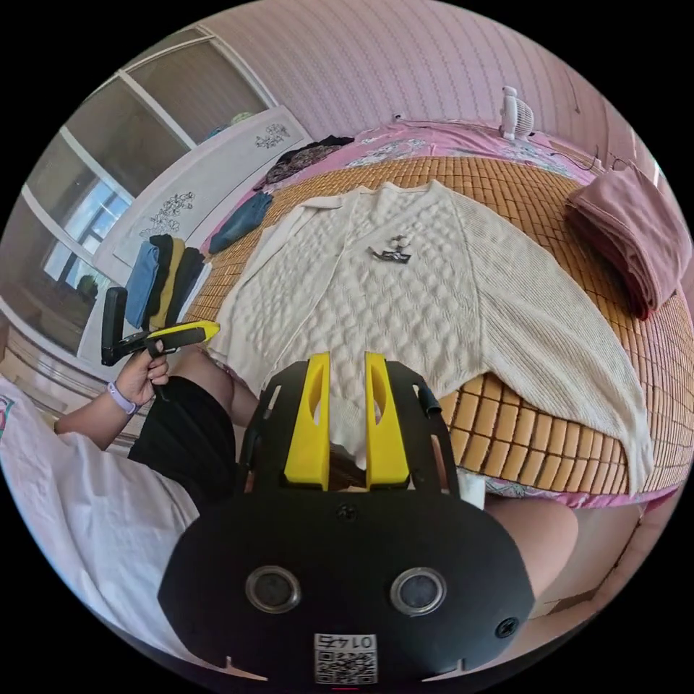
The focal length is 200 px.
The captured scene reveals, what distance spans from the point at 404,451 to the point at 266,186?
4.759 ft

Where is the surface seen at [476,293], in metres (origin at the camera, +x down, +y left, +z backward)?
(-0.078, -0.165, -0.224)

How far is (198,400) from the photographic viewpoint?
35.5 cm

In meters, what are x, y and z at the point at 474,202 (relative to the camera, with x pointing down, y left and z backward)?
(-0.299, -0.250, -0.289)

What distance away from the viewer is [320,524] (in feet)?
0.14

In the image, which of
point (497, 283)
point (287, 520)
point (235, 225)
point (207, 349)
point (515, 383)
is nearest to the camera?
point (287, 520)

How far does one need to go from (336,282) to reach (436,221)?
0.717 ft

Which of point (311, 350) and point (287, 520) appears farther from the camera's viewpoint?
point (311, 350)

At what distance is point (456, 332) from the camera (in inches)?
8.61

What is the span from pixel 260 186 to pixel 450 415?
1.50m

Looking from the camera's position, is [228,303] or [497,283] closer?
[497,283]

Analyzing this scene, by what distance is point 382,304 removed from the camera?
272mm

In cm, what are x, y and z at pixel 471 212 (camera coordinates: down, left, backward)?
(-26.5, -23.0, -28.3)

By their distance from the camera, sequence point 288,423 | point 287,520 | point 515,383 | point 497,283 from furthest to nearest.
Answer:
1. point 497,283
2. point 515,383
3. point 288,423
4. point 287,520

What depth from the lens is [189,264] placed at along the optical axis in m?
0.53

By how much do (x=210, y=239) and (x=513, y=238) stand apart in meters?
1.30

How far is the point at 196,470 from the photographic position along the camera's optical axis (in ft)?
0.78

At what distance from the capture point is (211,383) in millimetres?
427

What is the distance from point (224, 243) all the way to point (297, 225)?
41.0 centimetres

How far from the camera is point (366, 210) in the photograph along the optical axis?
400mm

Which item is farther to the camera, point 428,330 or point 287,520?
point 428,330

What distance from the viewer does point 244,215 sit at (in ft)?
2.02

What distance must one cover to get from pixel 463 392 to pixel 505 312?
0.12m
